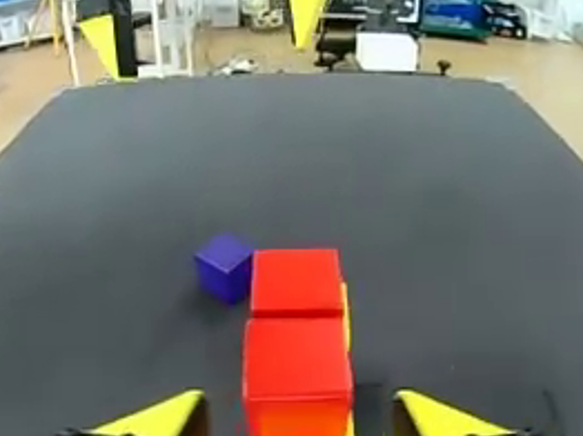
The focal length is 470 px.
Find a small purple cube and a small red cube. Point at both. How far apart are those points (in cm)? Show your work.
Small purple cube: at (225, 261), depth ≈ 29.7 cm
Small red cube: at (294, 357), depth ≈ 13.4 cm
Difference across the image ≈ 5.4 cm
Depth difference = 29.7 - 13.4 = 16.3 cm
Total distance = sqrt(difference across the image^2 + depth difference^2) = sqrt(5.4^2 + 16.3^2) = 17.2 cm
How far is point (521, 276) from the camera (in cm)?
33.2
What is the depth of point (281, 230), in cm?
37.0
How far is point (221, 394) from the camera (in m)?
0.25
